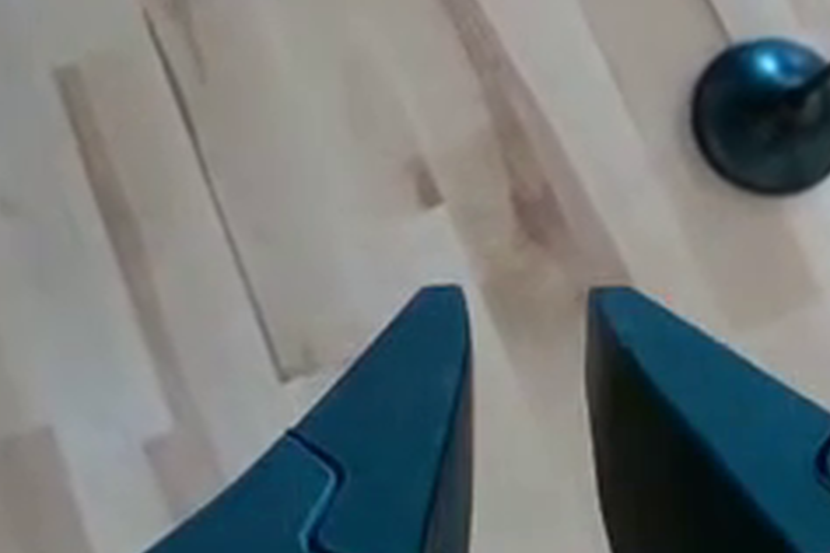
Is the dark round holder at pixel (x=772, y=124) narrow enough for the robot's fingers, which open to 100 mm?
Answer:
yes
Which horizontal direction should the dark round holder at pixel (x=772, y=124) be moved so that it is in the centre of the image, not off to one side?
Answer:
left
